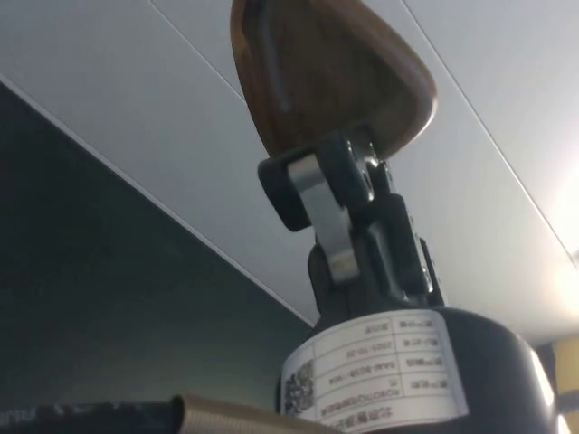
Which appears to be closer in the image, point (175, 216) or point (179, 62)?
point (179, 62)

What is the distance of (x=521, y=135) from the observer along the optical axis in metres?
1.035

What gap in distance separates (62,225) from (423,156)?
0.703 m

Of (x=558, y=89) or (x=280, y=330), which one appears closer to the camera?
(x=558, y=89)

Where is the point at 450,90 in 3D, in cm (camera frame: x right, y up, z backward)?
(28.4, 24.2, -98.3)

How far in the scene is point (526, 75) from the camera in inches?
37.16

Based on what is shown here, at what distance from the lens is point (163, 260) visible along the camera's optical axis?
1.197 metres

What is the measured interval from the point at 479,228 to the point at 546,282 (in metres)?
0.259

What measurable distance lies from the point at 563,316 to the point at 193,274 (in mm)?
951

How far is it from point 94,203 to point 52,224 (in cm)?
10.6

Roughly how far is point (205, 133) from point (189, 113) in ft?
0.172

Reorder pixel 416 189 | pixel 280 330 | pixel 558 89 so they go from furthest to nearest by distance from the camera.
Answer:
pixel 280 330 > pixel 416 189 > pixel 558 89

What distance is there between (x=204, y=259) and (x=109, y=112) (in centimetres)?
42.0

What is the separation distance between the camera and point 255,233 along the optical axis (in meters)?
1.289

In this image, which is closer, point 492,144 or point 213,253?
point 492,144

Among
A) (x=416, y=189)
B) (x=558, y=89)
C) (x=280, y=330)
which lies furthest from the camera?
(x=280, y=330)

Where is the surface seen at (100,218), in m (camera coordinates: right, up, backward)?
(-0.379, 0.018, -1.103)

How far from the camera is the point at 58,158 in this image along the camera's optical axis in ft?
3.491

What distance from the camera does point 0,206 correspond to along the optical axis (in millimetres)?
944

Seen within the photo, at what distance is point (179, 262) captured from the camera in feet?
4.054

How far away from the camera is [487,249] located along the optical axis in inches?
50.45

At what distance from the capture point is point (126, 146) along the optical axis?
43.21 inches

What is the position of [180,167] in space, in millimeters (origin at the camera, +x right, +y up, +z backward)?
(-229, 123, -1139)
